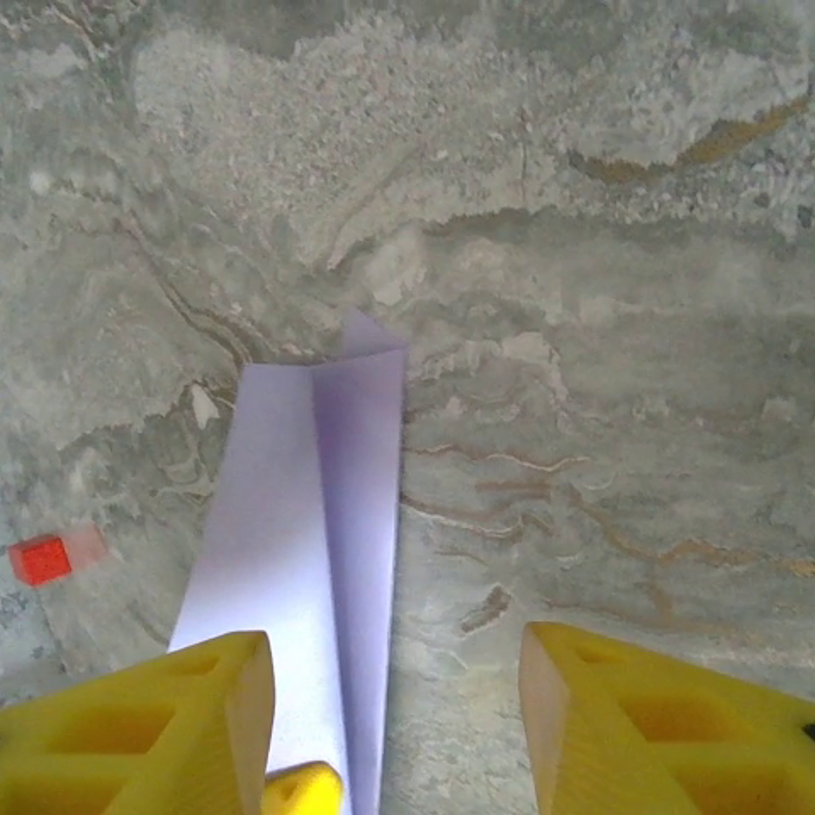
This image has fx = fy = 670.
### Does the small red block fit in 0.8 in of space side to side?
no

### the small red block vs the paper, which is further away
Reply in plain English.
Of the small red block and the paper, the one with the larger depth is the small red block.

